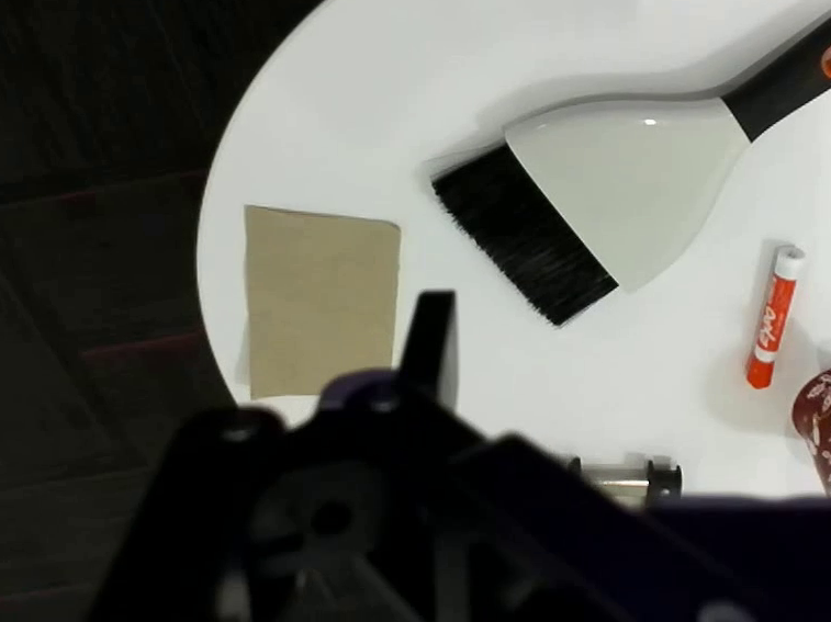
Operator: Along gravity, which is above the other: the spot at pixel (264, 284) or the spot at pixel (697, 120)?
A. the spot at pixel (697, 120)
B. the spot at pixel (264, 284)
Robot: A. the spot at pixel (697, 120)
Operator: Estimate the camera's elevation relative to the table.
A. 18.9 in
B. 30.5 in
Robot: A. 18.9 in
